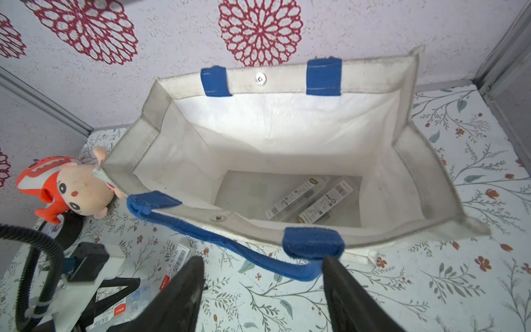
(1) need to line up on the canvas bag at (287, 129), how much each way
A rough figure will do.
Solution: 3 centimeters right, 1 centimeter up
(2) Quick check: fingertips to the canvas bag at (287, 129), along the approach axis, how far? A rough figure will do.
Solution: approx. 18 centimeters
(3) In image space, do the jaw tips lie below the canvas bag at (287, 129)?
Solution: yes
